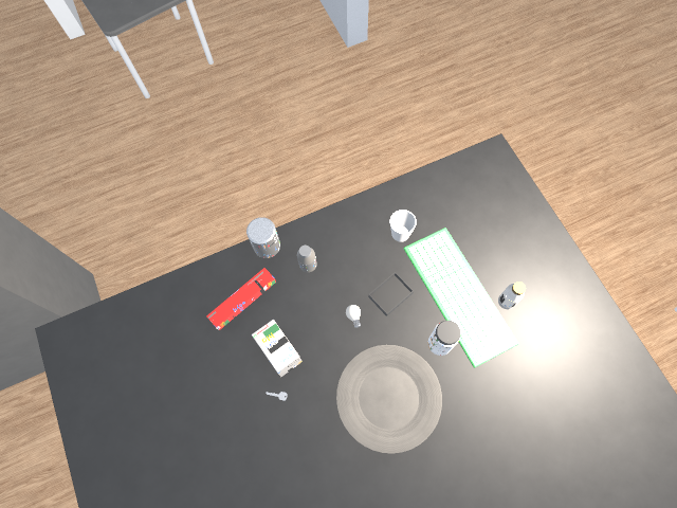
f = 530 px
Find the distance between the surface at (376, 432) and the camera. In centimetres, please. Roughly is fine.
126 cm.
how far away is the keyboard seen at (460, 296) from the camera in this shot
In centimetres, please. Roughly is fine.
137 cm.
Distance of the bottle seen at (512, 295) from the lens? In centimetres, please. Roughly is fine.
129 cm.
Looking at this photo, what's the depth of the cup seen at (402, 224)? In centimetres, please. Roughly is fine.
145 cm.
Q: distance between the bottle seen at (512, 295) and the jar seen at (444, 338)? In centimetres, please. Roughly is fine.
21 cm.
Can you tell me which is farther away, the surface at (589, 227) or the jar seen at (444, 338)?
The surface at (589, 227).
